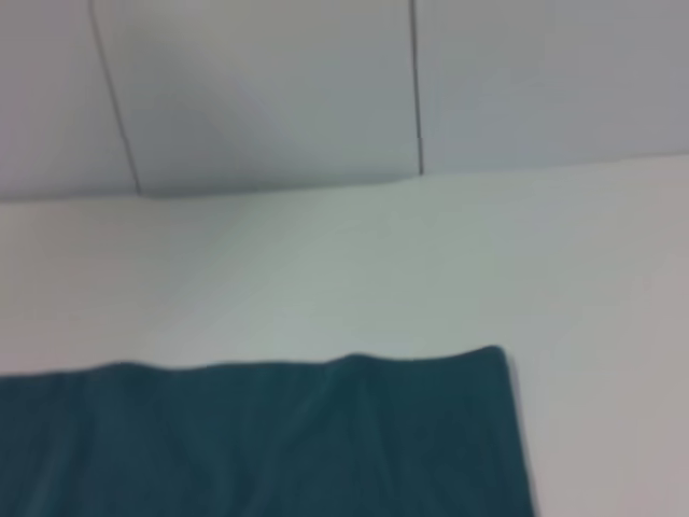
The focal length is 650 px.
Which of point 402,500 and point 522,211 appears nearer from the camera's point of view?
point 402,500

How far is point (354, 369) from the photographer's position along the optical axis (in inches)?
18.96

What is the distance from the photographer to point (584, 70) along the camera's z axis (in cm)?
76.7

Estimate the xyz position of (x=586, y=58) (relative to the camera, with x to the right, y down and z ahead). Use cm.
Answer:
(27.2, -23.4, 76.1)

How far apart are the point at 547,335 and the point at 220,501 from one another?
0.263 metres

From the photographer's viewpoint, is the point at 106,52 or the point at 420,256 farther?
the point at 106,52

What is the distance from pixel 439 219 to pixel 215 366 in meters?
0.316

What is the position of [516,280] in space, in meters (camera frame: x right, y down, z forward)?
(0.145, 0.017, 0.574)

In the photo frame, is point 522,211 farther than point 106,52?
No

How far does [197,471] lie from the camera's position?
1.344 ft

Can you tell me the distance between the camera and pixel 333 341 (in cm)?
52.1

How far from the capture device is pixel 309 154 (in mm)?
836

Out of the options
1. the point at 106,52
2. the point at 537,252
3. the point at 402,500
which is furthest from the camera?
the point at 106,52

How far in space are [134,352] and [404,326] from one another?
0.739 feet

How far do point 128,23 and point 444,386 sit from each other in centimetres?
60.6

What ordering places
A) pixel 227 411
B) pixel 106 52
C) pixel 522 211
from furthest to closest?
pixel 106 52, pixel 522 211, pixel 227 411

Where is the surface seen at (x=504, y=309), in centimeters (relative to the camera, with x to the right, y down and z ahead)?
(12.5, 4.0, 53.2)

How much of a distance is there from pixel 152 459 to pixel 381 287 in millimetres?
253

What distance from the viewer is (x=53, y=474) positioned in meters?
0.423

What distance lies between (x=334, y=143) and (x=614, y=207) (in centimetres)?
34.0

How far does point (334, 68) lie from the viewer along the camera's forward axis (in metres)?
0.789

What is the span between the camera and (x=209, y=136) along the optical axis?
84.2 centimetres

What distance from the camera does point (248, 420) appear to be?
447mm
